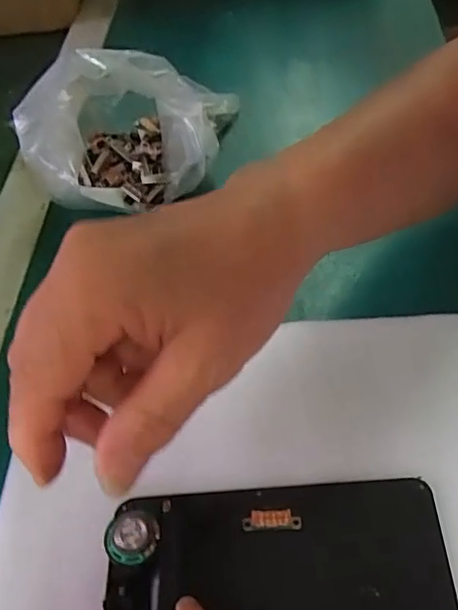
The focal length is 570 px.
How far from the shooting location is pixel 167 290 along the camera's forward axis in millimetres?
184

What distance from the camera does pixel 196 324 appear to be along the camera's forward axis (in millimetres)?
188

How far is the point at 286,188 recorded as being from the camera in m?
0.21

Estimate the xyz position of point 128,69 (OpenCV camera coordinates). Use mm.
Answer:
(-61, -143, 371)

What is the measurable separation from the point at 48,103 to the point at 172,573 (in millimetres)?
284

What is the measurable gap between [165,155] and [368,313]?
25.5 cm

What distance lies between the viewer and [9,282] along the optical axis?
0.36m

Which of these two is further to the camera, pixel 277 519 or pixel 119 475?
pixel 277 519

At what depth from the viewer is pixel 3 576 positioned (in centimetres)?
22.1

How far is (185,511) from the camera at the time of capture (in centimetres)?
23.5

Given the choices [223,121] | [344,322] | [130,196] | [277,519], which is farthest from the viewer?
[223,121]

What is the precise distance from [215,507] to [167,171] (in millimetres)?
219

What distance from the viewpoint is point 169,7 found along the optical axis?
0.66m

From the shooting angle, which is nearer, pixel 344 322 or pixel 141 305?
pixel 141 305

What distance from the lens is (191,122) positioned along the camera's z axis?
370 millimetres

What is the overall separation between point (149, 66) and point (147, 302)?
0.24 meters

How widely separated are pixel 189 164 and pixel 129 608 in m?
0.26

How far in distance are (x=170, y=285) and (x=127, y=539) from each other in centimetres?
10.1

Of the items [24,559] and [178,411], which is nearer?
[178,411]

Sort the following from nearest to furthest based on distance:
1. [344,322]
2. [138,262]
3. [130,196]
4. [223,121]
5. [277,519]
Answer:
[138,262] < [277,519] < [344,322] < [130,196] < [223,121]

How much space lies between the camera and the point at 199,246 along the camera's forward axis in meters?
0.19

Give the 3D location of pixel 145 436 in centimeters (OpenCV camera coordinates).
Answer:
(-2.8, 4.5, 19.0)

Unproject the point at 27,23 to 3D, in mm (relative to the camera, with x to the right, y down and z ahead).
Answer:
(-198, -277, 615)
